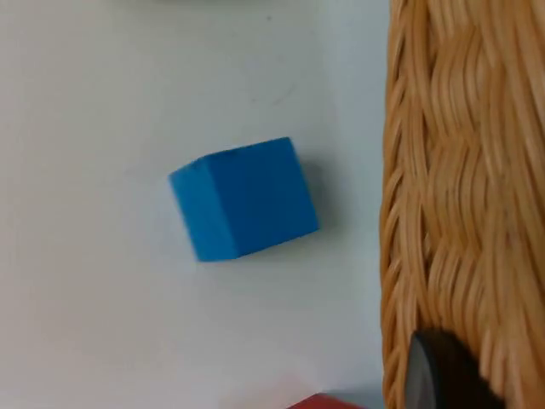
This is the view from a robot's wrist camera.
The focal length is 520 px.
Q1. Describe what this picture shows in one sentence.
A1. A blue block sits on a pale surface beside a woven wicker object, with part of something red and something dark at the bottom edge.

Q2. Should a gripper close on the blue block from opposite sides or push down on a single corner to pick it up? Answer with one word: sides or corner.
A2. Sides

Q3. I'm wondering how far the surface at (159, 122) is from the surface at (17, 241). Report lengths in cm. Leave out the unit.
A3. 9.6

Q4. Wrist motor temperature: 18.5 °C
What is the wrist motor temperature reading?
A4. 18.5 °C

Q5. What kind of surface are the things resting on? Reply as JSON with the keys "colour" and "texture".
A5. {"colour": "off-white", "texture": "smooth"}

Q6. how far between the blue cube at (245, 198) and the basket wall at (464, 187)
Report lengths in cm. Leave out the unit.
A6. 16.7

